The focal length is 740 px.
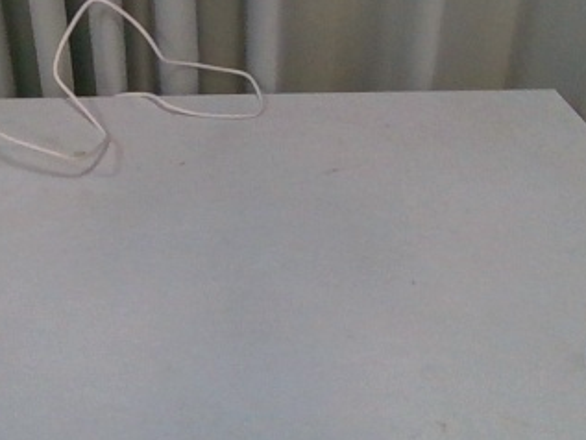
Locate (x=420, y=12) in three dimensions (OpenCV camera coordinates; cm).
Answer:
(10.4, -17.1, 60.4)

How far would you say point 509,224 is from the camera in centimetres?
47.2

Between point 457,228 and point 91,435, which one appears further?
point 457,228

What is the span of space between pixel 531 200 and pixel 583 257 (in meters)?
0.060

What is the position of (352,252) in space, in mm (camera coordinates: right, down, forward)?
(34, 18, 442)

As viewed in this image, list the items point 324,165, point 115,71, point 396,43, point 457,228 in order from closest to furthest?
point 457,228
point 324,165
point 115,71
point 396,43

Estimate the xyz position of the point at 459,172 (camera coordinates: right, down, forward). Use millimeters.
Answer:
(114, -33, 522)

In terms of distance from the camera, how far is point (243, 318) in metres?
0.393

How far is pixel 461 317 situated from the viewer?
40.3cm

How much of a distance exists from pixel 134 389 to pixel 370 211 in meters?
0.198

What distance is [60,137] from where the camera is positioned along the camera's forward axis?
537mm

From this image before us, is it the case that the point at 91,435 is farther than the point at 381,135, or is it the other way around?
the point at 381,135

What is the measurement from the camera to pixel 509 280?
1.409ft

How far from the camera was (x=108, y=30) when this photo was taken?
1.885 ft

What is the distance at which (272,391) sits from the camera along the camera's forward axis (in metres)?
0.355

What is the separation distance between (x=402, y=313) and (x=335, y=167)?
14.7 centimetres

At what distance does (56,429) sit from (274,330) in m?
0.119

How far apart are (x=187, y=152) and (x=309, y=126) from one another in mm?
100

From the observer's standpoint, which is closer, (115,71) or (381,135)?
(381,135)

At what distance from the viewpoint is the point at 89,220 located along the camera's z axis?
456 millimetres

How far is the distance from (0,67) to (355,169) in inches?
12.73

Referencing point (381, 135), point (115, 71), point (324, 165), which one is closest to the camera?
point (324, 165)

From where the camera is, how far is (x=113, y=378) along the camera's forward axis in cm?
35.5
